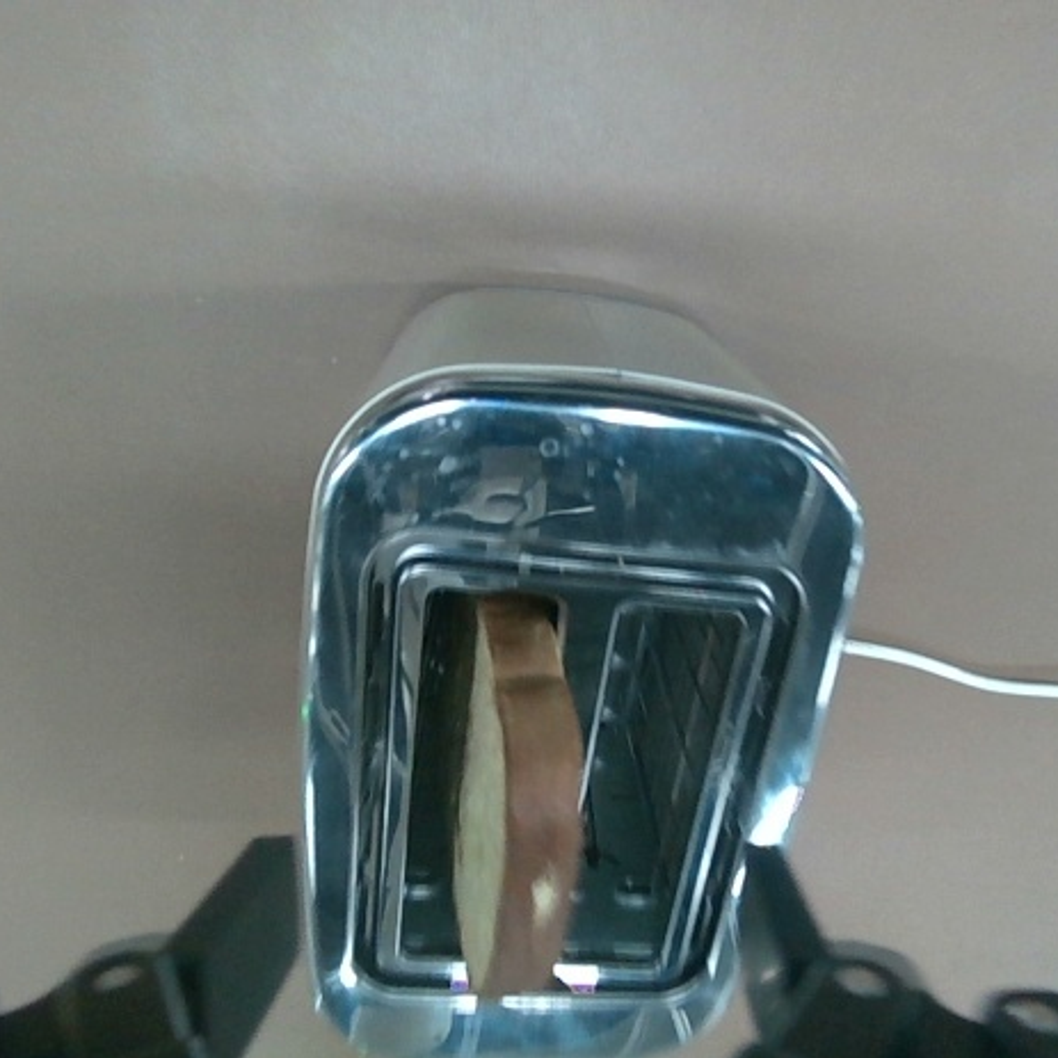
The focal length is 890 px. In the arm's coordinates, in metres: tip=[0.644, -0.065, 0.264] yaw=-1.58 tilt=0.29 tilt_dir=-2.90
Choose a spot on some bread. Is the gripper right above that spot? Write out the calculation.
Bread: pixel (519, 823)
Spot straight below the gripper: (519, 715)
Error right in the picture ~ -0.001 m
Error up in the picture ~ -0.020 m
Picture right, in the arm's axes = (cos(yaw), sin(yaw)) = (cos(-1.58), sin(-1.58)) = (-0.009, -1.000)
Picture up, in the arm's axes = (-sin(yaw), cos(yaw)) = (1.000, -0.009)
Move = error right * picture right + error up * picture up = -0.001 * (-0.009, -1.000) + (-0.020) * (1.000, -0.009) = (-0.020, 0.001) m
New position = tip + move = (0.644, -0.065) + (-0.020, 0.001) = (0.624, -0.064) m
Length of the move = sqrt((-0.020)**2 + 0.001**2) = 0.02002 m
Lined up (within 0.02 m)? 0.02002 >= 0.02, so no
